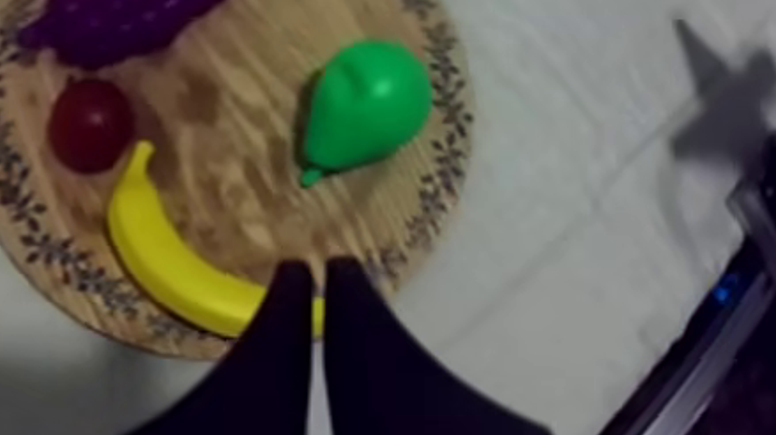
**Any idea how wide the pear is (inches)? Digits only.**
3

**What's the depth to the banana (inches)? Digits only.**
14

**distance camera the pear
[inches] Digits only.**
15

